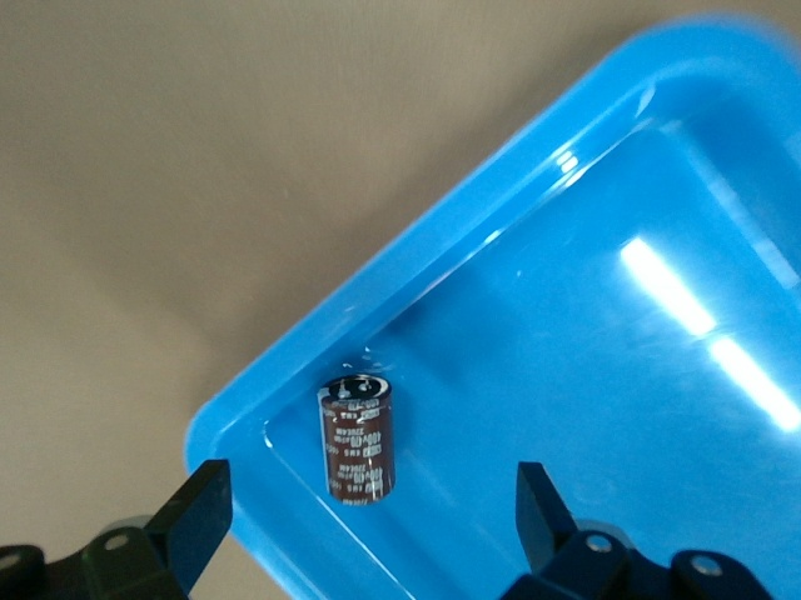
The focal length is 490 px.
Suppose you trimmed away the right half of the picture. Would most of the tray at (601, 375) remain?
no
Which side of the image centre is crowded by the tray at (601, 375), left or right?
right
